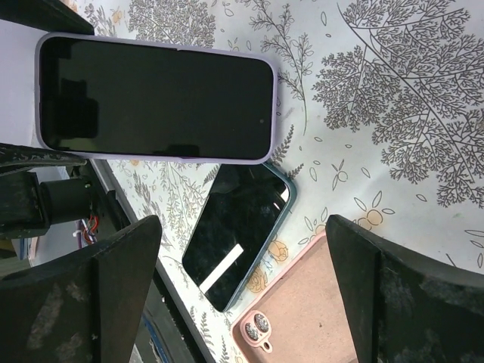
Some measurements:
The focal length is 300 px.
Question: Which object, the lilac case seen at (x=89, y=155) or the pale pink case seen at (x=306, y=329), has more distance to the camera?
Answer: the pale pink case

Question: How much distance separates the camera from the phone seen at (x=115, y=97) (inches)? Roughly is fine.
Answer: 7 inches

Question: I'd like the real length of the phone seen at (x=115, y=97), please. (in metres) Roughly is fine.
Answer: 0.15 metres

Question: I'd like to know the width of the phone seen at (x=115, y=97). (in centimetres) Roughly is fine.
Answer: 7 centimetres

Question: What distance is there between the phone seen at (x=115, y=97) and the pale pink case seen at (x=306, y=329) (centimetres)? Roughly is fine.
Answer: 21 centimetres

